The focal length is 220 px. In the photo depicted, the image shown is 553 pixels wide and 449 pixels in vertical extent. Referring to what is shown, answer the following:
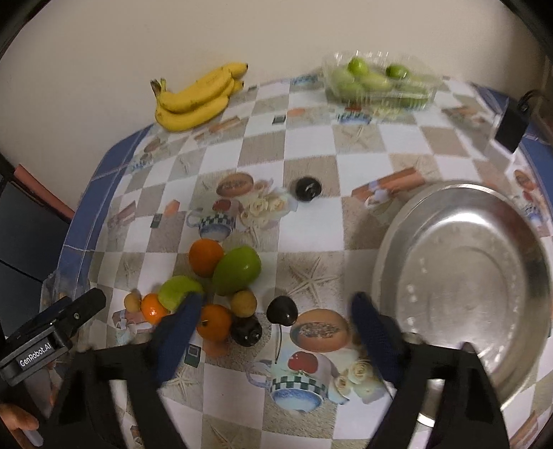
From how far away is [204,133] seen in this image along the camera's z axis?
36.4 cm

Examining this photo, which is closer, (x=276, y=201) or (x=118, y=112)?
(x=276, y=201)

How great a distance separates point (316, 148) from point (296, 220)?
0.347 feet

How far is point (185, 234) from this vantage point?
0.871 ft

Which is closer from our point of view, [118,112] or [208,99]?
[208,99]

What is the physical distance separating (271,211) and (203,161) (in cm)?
15.9

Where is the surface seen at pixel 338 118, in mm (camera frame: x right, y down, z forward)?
(90, -156, 285)

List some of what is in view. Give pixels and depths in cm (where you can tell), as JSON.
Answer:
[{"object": "green mango", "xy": [237, 271], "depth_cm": 18.9}, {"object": "clear plastic clamshell", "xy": [381, 82]}, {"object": "metal plate", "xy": [465, 276]}, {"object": "orange", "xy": [205, 257], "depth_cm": 20.4}]

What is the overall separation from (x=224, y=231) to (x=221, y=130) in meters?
0.203

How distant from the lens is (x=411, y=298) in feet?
0.524

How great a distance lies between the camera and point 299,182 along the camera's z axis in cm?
22.6

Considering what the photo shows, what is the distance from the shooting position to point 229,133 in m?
0.338

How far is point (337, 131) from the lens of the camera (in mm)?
272

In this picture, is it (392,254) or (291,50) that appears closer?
(392,254)

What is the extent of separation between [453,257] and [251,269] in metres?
0.199

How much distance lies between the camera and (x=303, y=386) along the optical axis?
150 millimetres

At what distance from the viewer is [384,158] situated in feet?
0.766

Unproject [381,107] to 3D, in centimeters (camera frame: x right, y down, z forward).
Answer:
(16.1, -18.3, 27.6)
